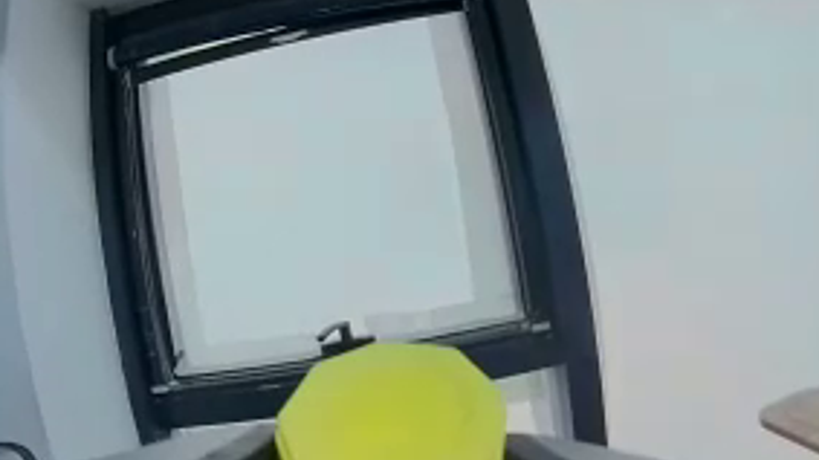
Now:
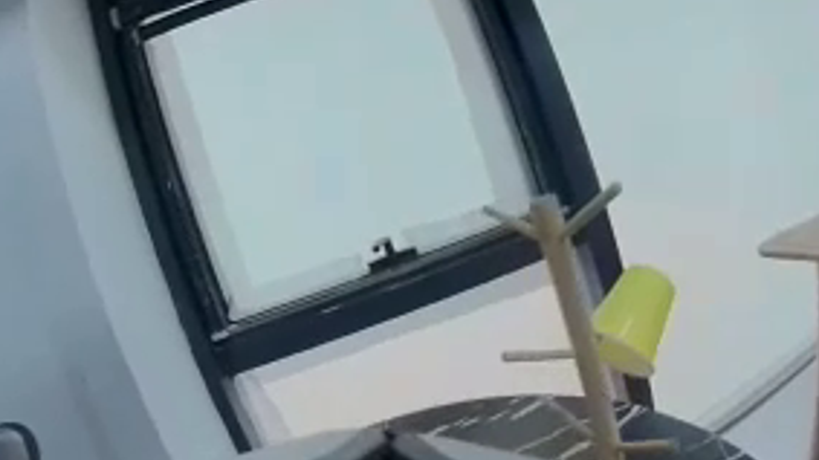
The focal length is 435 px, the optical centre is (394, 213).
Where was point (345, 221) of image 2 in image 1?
[309, 297]
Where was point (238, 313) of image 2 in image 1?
[185, 370]
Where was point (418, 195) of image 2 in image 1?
[392, 282]
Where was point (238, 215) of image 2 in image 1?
[203, 270]
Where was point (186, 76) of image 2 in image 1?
[175, 124]
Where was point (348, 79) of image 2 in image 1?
[334, 147]
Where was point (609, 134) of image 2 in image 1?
[610, 240]
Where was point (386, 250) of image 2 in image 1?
[342, 334]
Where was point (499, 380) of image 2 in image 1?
out of view
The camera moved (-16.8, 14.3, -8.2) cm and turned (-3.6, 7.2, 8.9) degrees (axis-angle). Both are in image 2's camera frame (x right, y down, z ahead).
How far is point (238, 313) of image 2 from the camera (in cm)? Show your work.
Same point in image 1: (185, 370)
Lens distortion: too large to triangulate
Estimated depth: about 94.6 cm
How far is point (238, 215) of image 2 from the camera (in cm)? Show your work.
Same point in image 1: (203, 270)
Lens distortion: too large to triangulate
Estimated depth: about 97.1 cm
